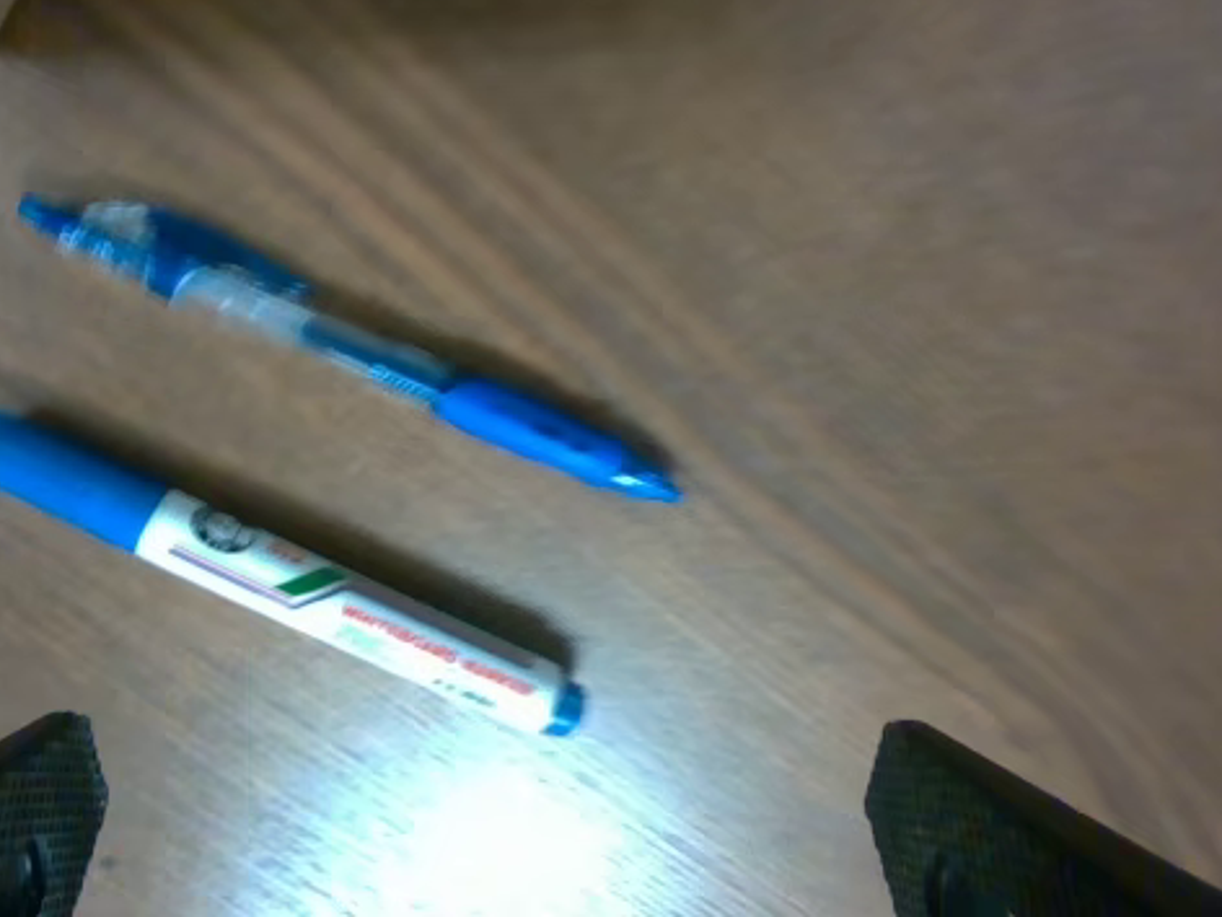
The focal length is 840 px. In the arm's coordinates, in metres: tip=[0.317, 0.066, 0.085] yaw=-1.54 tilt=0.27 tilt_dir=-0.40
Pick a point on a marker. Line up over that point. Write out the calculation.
Marker: pixel (143, 516)
Spot straight below the gripper: (442, 529)
Gap right in the picture: about -0.061 m
Gap up in the picture: about 0.008 m
Picture right, in the arm's axes = (cos(yaw), sin(yaw)) = (cos(-1.54), sin(-1.54)) = (0.031, -1.000)
Picture up, in the arm's axes = (-sin(yaw), cos(yaw)) = (1.000, 0.031)
Move = gap right * picture right + gap up * picture up = -0.061 * (0.031, -1.000) + 0.008 * (1.000, 0.031) = (0.006, 0.061) m
New position = tip + move = (0.317, 0.066) + (0.006, 0.061) = (0.323, 0.127) m
Distance to move = sqrt(0.006^2 + 0.061^2) = 0.061 m
Lined up already (within 0.02 m)? 0.061 >= 0.02, so no
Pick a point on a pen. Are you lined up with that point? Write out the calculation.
Pen: pixel (195, 268)
Spot straight below the gripper: (442, 529)
Gap right in the picture: about -0.049 m
Gap up in the picture: about 0.057 m
Picture right, in the arm's axes = (cos(yaw), sin(yaw)) = (cos(-1.54), sin(-1.54)) = (0.031, -1.000)
Picture up, in the arm's axes = (-sin(yaw), cos(yaw)) = (1.000, 0.031)
Move = gap right * picture right + gap up * picture up = -0.049 * (0.031, -1.000) + 0.057 * (1.000, 0.031) = (0.055, 0.051) m
New position = tip + move = (0.317, 0.066) + (0.055, 0.051) = (0.372, 0.117) m
Distance to move = sqrt(0.055^2 + 0.051^2) = 0.075 m
Lined up (within 0.02 m)? 0.075 >= 0.02, so no
